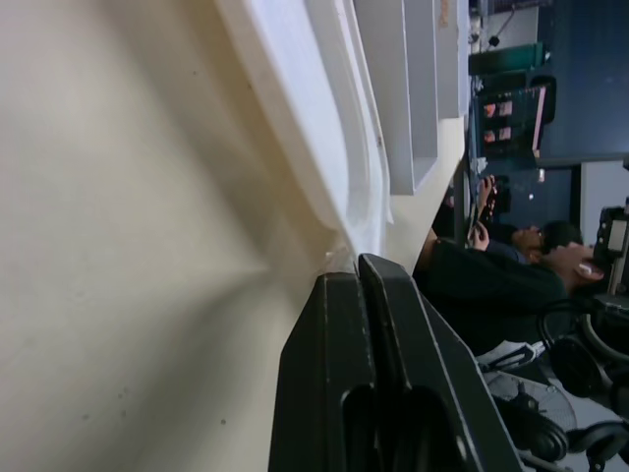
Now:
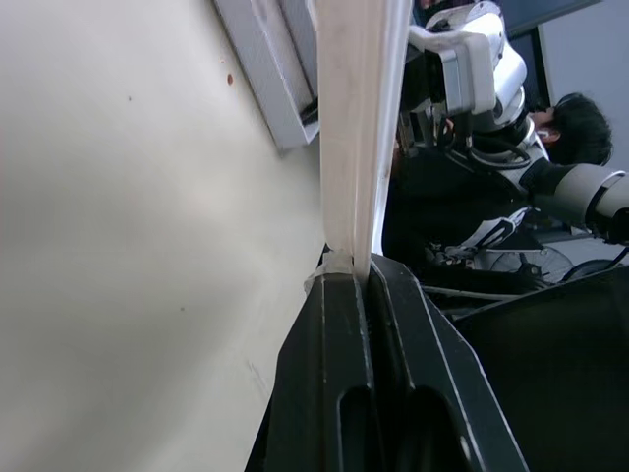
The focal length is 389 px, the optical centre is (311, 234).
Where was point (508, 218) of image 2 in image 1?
[531, 346]
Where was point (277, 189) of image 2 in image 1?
hidden
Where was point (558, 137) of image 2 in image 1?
[601, 277]
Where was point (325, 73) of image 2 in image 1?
moved
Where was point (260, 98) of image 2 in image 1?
hidden
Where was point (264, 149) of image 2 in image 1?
hidden
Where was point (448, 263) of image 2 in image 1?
hidden
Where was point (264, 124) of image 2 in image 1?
hidden
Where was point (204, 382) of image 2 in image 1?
out of view
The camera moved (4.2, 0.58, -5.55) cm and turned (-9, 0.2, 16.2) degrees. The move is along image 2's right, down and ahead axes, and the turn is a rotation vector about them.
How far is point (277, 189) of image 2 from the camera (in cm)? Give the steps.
Same point in image 1: hidden, so can't triangulate
Depth ~ 21.8 cm
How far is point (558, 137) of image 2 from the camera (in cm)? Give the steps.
Same point in image 1: (601, 277)
Lens distortion: too large to triangulate
Depth ~ 91.5 cm
